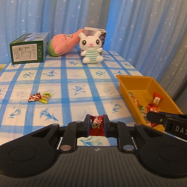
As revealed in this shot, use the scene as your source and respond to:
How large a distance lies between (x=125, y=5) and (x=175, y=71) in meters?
0.929

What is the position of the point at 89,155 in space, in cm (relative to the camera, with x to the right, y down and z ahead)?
(-0.3, 3.6, 5.4)

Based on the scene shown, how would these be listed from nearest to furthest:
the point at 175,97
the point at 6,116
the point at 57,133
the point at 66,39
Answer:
1. the point at 57,133
2. the point at 6,116
3. the point at 66,39
4. the point at 175,97

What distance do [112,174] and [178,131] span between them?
4.33 inches

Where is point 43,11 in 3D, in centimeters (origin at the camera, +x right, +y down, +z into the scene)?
(-42.3, -67.6, 62.5)

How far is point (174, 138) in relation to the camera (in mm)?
57

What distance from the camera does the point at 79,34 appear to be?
55.7 centimetres

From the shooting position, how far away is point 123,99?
0.422 m

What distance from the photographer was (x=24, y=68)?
0.467 m

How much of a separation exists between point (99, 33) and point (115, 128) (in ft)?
1.932

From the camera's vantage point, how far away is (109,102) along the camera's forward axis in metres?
0.401

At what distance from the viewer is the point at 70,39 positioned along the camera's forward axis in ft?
1.914

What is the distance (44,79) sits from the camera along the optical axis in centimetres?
43.4

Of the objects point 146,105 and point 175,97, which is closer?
point 146,105

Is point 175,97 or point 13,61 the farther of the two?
point 175,97

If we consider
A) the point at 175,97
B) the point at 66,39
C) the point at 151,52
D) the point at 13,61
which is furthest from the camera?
the point at 175,97

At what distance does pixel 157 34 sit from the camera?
0.739 m

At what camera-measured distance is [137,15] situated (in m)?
0.634

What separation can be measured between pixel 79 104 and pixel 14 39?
38.95 inches

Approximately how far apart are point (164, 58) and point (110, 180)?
120.5 centimetres

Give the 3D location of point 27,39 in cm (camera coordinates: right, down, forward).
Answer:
(-35.7, -28.3, 44.6)

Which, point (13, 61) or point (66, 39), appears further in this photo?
point (66, 39)

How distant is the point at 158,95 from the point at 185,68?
0.995 m
